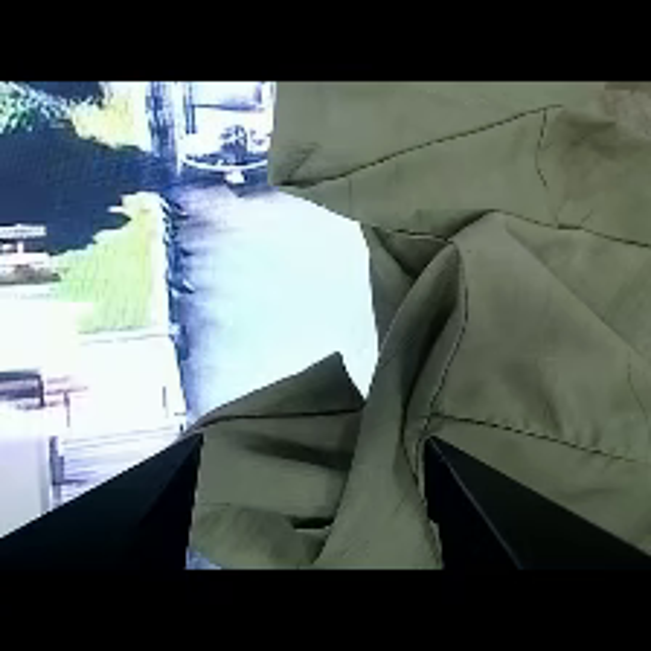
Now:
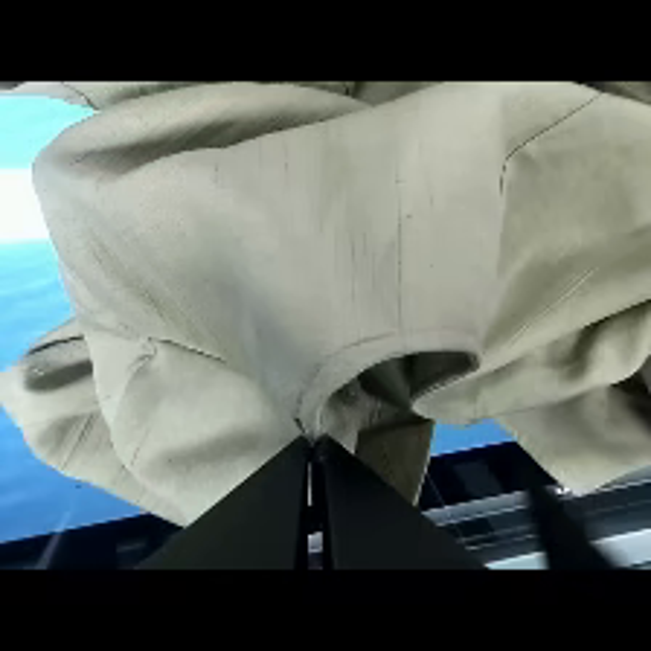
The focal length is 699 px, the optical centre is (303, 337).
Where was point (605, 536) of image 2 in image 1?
out of view
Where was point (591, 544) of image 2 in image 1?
out of view
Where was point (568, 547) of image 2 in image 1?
out of view
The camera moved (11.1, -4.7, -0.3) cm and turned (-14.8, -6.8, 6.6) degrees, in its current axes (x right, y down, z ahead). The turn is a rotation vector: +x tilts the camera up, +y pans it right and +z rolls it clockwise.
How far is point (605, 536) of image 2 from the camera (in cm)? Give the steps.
In image 1: out of view, so can't triangulate
Estimated depth ~ 40.5 cm
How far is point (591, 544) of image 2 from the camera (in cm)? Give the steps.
In image 1: out of view, so can't triangulate
Estimated depth ~ 40.4 cm
